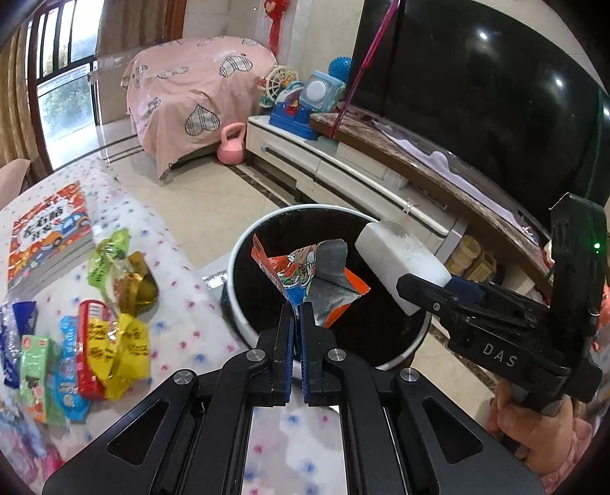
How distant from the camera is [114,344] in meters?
0.118

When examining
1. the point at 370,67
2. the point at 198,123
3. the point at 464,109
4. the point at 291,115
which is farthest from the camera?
the point at 198,123

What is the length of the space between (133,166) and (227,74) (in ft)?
2.909

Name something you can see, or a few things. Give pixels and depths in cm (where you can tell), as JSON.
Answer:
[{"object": "book", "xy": [50, 236]}, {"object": "dark TV", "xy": [477, 95]}, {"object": "table", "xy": [183, 305], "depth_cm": 19.5}, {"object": "crumpled orange wrapper", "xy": [305, 278], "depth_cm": 14.8}]

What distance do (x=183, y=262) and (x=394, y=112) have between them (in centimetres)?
99.1

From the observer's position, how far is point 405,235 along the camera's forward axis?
0.603 ft

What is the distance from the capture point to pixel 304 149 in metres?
0.977

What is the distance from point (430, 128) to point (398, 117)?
0.152m

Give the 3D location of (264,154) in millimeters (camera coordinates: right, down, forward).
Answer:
(-155, -519, 1196)

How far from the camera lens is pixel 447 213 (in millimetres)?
734

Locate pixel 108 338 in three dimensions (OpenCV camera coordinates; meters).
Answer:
(-0.130, 0.062, 0.119)

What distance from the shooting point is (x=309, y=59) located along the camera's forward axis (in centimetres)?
109.7

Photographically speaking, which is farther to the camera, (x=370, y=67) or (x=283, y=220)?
(x=370, y=67)

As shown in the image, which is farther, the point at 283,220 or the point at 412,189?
the point at 412,189

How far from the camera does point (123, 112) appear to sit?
6.964 ft

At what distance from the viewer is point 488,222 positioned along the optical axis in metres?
0.548

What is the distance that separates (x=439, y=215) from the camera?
0.726 m

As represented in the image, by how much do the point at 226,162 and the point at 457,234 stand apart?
127.7 centimetres
